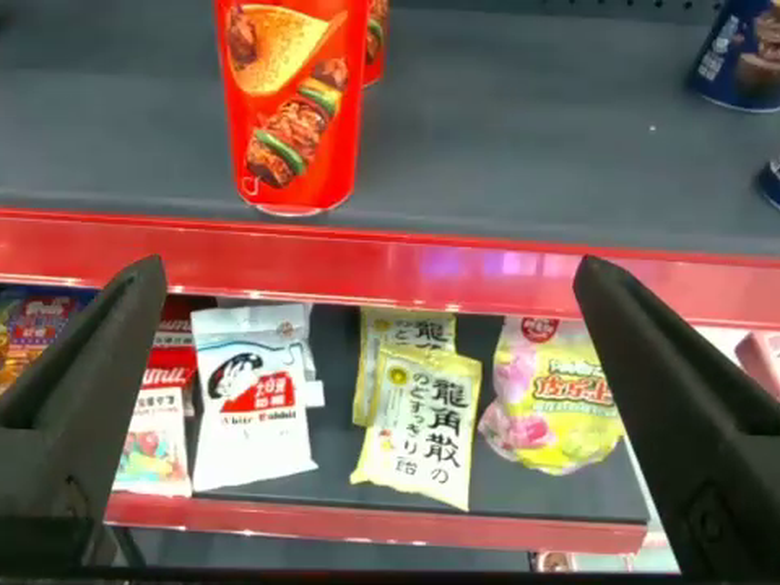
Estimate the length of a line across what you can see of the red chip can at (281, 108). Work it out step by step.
Physical span ≈ 6.0 cm
Endpoints: (226, 108), (359, 108)
Span in the image = 359 − 226 = 133 px
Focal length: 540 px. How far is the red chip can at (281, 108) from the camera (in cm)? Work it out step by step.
Depth = focal length × physical span / span in the image = 540 × 6.0 / 133 = 24.4 cm
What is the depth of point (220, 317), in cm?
68.0
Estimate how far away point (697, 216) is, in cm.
28.8
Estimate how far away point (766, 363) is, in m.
0.490
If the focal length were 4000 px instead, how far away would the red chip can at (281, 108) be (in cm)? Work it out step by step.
Depth = focal length × physical span / span in the image = 4000 × 6.0 / 133 = 180.5 cm
